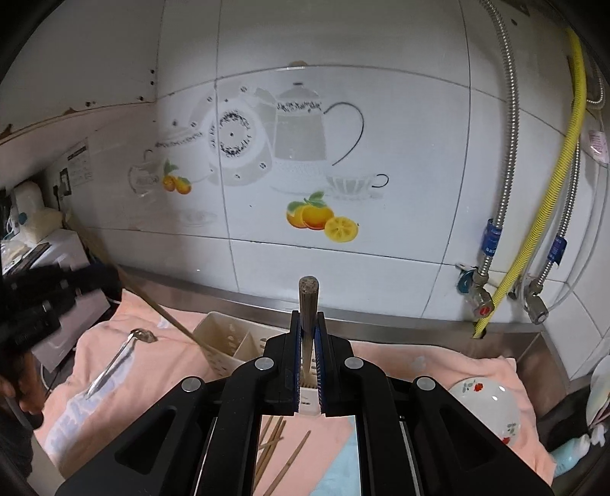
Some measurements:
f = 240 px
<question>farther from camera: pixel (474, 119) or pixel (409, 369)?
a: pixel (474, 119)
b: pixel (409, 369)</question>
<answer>b: pixel (409, 369)</answer>
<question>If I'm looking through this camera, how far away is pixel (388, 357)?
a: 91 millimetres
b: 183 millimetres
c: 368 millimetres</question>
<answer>c: 368 millimetres</answer>
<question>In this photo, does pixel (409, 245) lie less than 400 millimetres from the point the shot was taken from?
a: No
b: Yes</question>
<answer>b: Yes</answer>
